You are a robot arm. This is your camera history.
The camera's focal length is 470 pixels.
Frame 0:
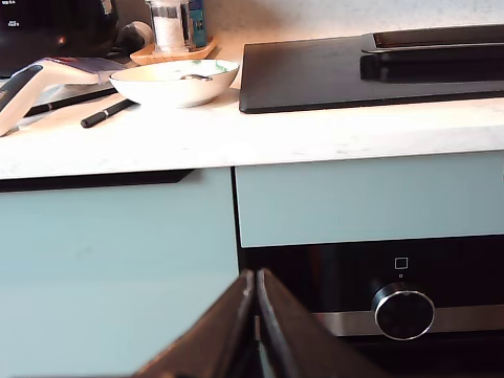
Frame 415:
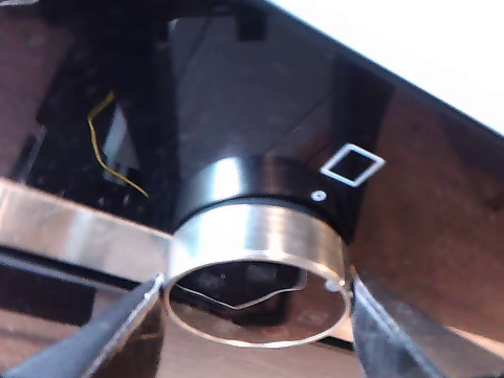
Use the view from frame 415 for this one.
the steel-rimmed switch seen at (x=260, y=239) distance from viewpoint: 10.7 cm
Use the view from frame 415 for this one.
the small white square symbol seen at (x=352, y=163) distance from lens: 11.1 cm
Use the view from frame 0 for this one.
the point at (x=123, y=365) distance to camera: 47.1 cm
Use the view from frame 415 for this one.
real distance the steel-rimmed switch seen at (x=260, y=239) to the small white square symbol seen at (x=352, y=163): 2.8 cm
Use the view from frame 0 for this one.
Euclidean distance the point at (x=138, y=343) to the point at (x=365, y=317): 21.5 cm
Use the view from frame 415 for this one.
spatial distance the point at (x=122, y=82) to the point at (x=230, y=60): 2.2 cm
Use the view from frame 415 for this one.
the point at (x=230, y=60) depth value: 9.0 cm
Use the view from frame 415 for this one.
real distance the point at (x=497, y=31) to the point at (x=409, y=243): 6.6 cm
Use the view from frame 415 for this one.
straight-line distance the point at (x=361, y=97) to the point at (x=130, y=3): 4.8 cm
